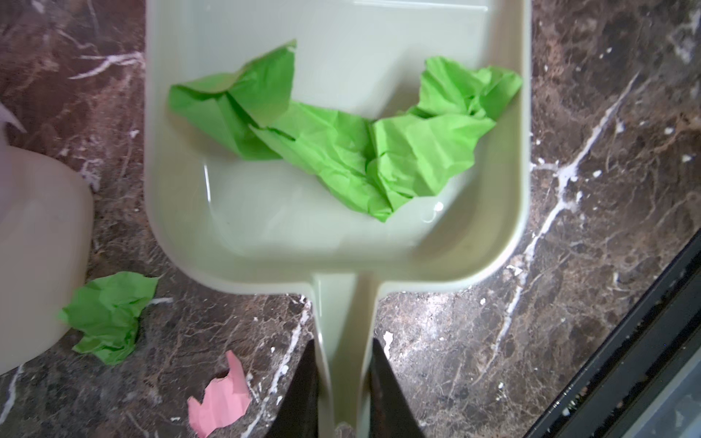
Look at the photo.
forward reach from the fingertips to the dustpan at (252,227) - 2.2 centimetres
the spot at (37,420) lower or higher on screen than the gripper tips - Lower
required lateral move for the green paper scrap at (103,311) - Left
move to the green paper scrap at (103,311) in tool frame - 21.6 centimetres left, 8.8 centimetres down, 10.3 centimetres forward
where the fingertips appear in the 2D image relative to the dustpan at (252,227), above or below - Below
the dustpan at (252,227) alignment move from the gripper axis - 3.5 centimetres left, 4.0 centimetres up
